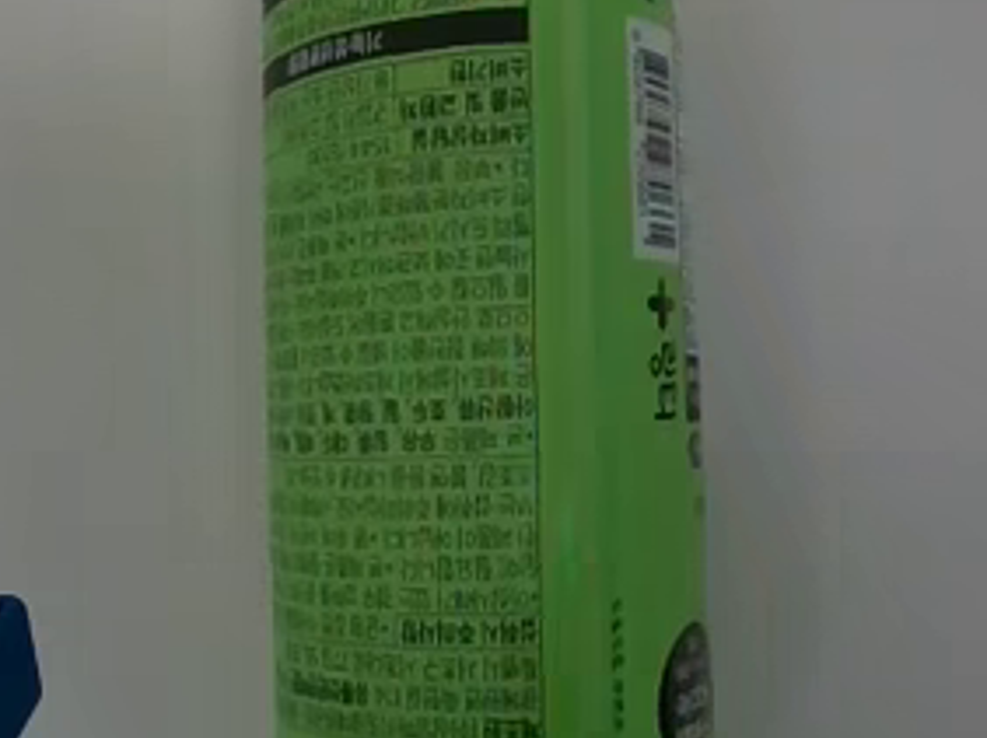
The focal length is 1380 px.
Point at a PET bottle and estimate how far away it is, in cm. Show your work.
Position in the image: (477, 512)
Edges: (273, 611), (704, 598)
Apparent size = sqrt((704 - 273)^2 + (611 - 598)^2) = 431 px
Real size: about 5.9 cm
Depth = focal length * real size / apparent size = 1380 * 5.9 / 431 = 18.9 cm
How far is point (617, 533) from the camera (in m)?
0.18
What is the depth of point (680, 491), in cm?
18.9
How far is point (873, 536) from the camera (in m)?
0.23
